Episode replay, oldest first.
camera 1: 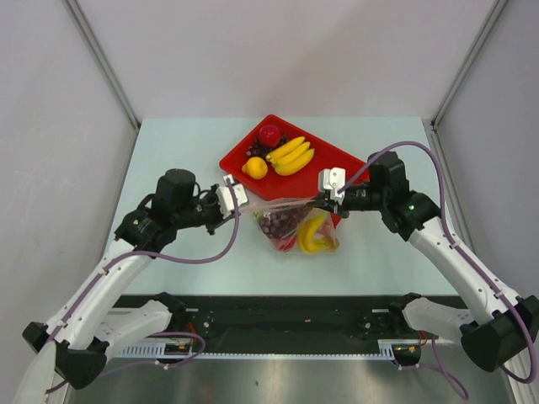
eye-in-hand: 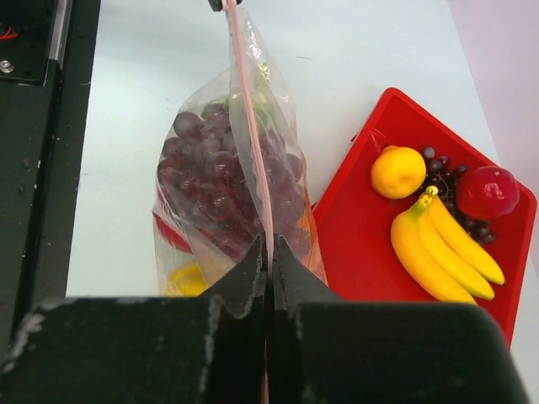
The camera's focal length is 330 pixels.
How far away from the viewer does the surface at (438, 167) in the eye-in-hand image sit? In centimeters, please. 48.0 cm.
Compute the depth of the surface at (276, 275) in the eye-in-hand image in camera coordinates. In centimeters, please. 9.7 cm.
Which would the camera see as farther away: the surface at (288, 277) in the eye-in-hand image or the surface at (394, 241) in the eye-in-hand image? The surface at (394, 241) in the eye-in-hand image.
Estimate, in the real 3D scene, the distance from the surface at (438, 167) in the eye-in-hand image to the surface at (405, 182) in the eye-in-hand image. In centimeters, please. 6.8 cm.
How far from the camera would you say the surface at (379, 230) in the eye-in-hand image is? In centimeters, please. 48.2 cm.
